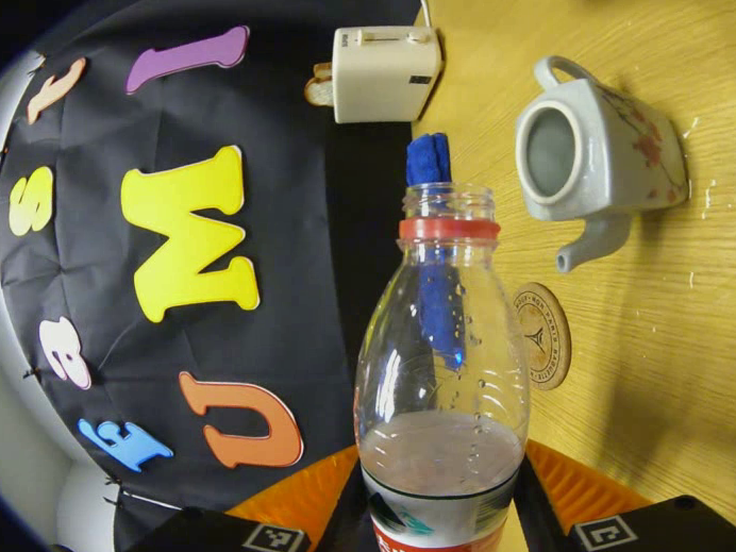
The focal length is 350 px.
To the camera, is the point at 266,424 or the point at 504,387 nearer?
the point at 504,387

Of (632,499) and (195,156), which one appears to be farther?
(195,156)

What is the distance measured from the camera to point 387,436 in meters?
0.089

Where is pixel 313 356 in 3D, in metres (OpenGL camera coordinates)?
(-0.106, -0.166, -0.603)

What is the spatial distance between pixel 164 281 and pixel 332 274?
0.355 meters

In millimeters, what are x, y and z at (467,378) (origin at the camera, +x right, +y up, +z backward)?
(26, -31, -84)

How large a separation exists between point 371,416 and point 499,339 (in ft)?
0.152

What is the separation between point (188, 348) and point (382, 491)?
0.653 meters

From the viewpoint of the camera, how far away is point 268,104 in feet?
1.794

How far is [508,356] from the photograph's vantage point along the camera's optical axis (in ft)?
0.287

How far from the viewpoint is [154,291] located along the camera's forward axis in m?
0.596

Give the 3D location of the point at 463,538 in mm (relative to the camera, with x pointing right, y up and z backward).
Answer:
(27, -105, -80)

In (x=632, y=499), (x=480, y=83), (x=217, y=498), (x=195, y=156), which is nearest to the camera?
(x=632, y=499)

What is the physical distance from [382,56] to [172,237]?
20.04 inches

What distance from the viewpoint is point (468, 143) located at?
37.2cm

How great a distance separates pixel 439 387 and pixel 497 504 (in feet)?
0.189

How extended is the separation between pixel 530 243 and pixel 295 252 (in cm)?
43.0

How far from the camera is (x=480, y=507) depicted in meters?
0.080

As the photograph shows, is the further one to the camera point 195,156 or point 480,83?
point 195,156

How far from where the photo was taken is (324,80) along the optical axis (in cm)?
54.3

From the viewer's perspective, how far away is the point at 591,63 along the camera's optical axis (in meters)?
0.124

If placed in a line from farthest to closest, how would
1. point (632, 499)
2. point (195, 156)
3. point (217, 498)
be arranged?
point (217, 498) → point (195, 156) → point (632, 499)

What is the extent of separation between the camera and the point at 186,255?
1.928ft
